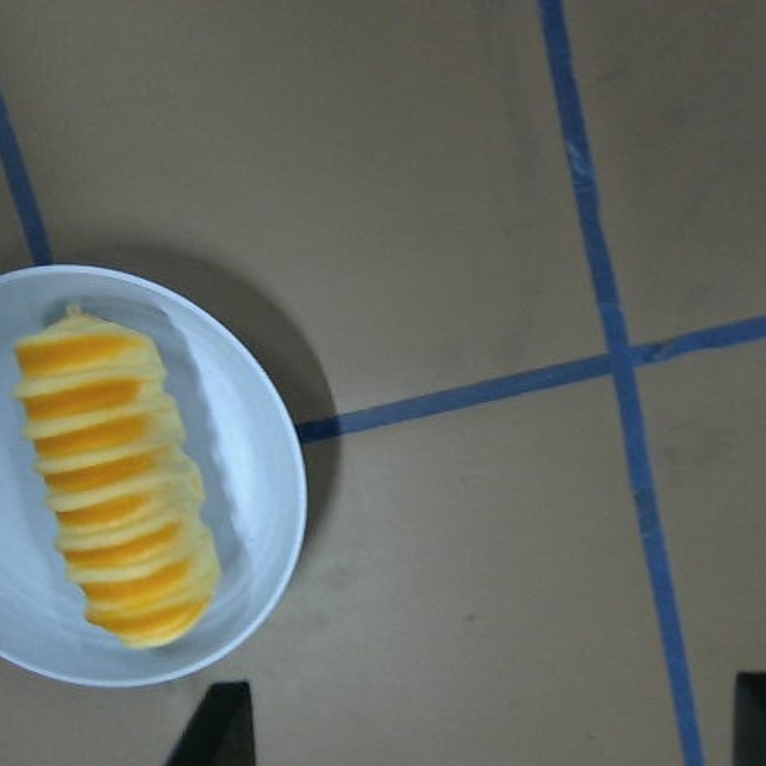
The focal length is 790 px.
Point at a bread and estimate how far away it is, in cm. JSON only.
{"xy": [106, 427], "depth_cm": 33.1}
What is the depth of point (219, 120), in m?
0.343
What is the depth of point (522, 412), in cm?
36.5
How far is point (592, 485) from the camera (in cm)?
37.0
